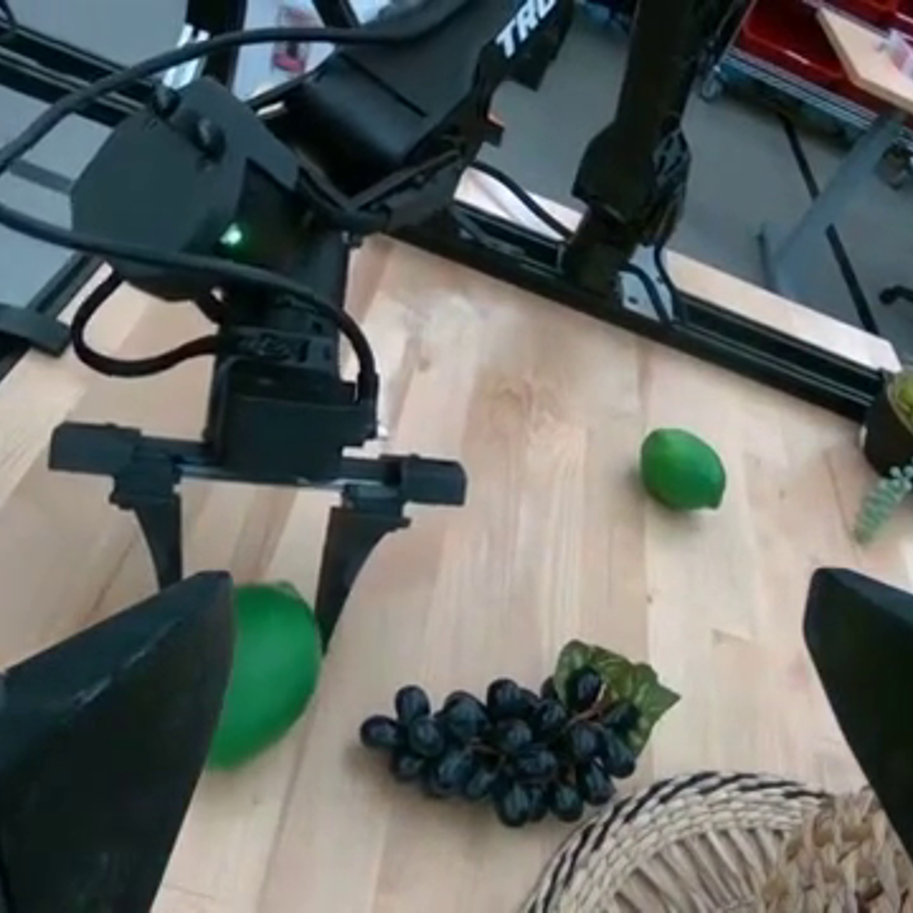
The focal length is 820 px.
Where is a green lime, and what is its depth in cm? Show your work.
Location: (275, 625)
Edge pixels: (258, 751), (284, 583)
Apparent size = √((284 - 258)² + (751 - 583)²) = 170 px
Physical size ≈ 7.3 cm
Depth = focal length · physical size / apparent size = 820 · 7.3 / 170 = 35.2 cm
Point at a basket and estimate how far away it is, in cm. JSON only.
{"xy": [721, 840], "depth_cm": 42.4}
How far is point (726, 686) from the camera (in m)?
0.500
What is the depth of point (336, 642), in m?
0.430
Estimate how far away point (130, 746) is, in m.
0.079
